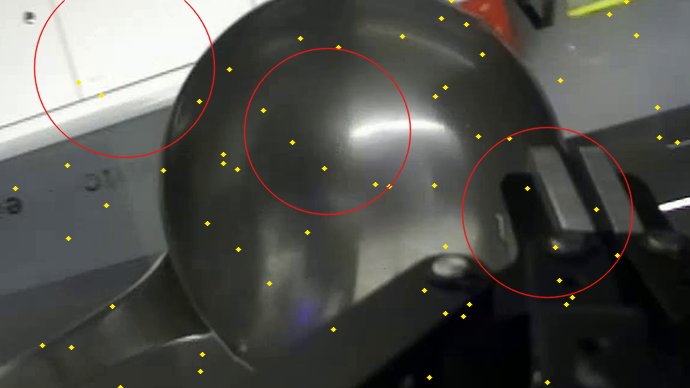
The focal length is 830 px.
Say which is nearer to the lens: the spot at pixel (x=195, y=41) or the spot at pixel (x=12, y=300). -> Going with the spot at pixel (x=195, y=41).
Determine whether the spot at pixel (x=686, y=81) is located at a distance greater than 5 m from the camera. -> Nope
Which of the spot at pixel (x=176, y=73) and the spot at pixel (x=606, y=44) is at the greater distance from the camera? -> I think the spot at pixel (x=606, y=44).
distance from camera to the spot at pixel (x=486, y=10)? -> Its depth is about 1.61 m.
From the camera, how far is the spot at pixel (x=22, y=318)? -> Maybe 2.52 m.
